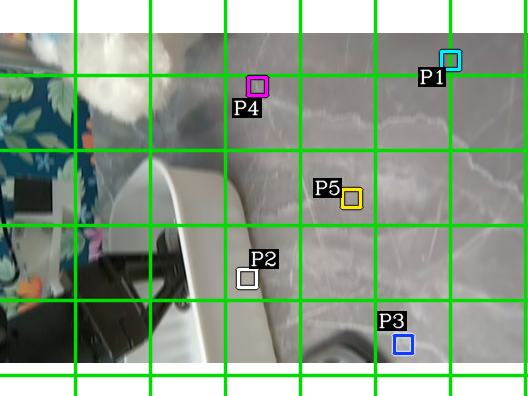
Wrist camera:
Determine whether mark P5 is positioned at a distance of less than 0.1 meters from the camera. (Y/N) N
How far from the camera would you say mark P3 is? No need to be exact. 0.21 meters
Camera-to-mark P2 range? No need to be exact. 0.29 meters
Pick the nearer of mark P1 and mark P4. mark P1
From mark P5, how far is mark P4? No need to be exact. 0.11 meters
